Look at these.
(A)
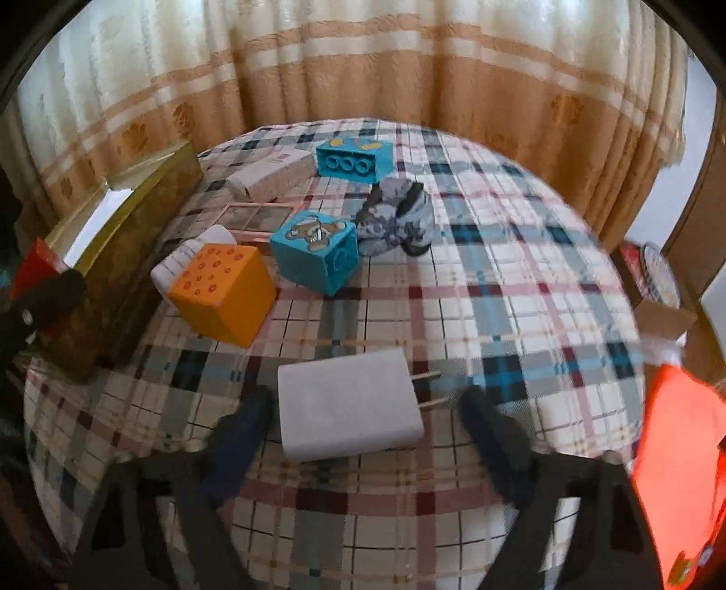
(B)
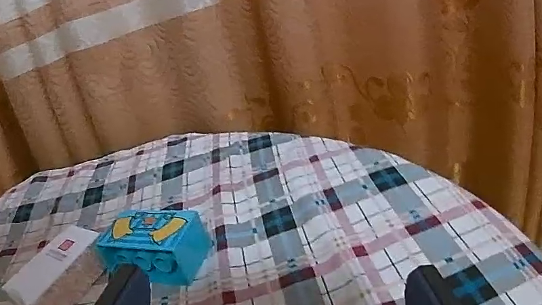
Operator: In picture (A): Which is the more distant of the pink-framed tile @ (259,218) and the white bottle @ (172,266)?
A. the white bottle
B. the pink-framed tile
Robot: B
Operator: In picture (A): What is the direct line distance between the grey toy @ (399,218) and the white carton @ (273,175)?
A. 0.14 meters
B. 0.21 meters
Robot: A
